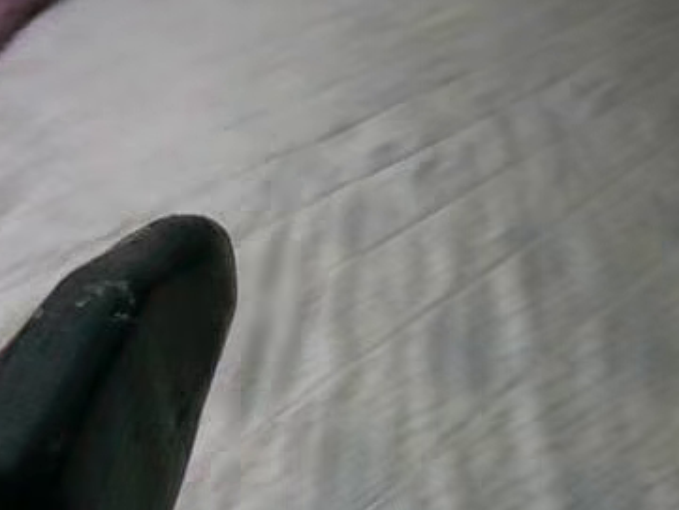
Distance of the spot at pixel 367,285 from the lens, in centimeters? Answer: 65.1 centimeters
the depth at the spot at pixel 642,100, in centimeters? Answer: 87.0 centimeters
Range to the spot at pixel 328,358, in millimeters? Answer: 588 millimeters
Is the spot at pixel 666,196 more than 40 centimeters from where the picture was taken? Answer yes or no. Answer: yes
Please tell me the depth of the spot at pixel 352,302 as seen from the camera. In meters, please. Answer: 0.635 meters
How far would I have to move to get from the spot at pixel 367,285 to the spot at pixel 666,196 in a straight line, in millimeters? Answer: 313 millimeters
